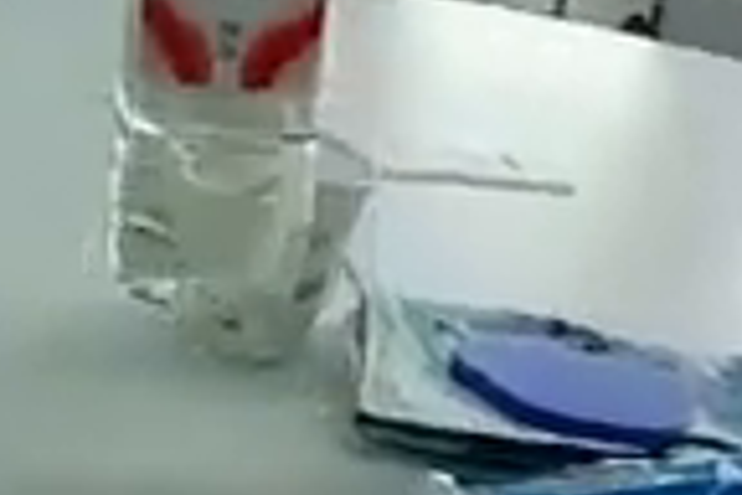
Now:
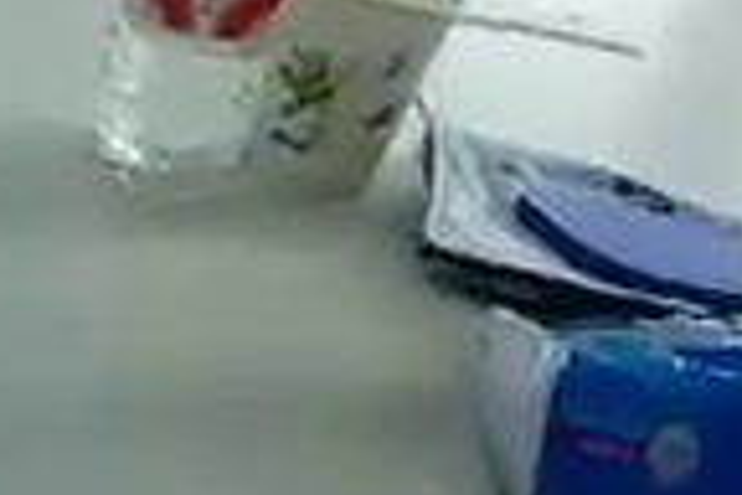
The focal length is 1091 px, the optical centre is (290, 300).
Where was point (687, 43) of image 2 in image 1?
[619, 175]
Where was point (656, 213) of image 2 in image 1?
[591, 355]
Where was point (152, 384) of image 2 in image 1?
out of view
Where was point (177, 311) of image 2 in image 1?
out of view
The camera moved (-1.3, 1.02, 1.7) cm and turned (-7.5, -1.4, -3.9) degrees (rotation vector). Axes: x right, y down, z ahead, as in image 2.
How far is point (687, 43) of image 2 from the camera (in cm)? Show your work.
Same point in image 1: (619, 175)
Lens distortion: too large to triangulate
Estimated depth ~ 75.0 cm
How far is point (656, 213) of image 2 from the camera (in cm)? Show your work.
Same point in image 1: (591, 355)
Lens distortion: too large to triangulate
Estimated depth ~ 46.2 cm
